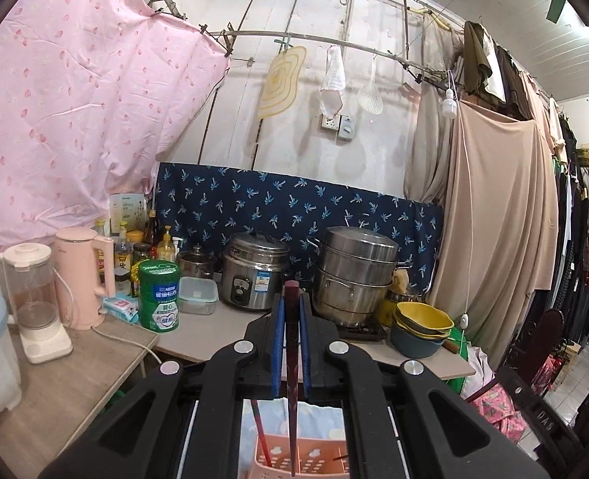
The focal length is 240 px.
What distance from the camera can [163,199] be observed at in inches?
41.44

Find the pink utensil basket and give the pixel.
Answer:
[302, 463]

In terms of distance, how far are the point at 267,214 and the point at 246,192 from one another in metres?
0.14

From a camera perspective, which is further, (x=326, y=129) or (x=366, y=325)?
(x=326, y=129)

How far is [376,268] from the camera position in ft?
2.42

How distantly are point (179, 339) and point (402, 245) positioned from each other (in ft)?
3.33

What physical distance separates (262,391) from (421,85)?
1.53m

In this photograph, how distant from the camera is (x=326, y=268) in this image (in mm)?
796

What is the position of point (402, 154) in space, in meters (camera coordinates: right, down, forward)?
(0.590, -0.461, 1.167)

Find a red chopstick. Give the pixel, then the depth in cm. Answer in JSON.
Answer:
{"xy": [261, 433], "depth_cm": 24.2}

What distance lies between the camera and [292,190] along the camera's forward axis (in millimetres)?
1051

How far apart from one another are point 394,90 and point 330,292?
3.823ft

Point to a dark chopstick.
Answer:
(290, 394)

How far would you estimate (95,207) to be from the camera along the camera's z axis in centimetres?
65.3

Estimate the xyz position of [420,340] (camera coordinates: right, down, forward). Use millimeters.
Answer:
(412, 332, 665)

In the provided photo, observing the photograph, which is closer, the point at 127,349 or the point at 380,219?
the point at 127,349

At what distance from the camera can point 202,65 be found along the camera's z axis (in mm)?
872

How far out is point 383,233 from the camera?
3.647ft

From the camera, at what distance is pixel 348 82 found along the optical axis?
1084 millimetres
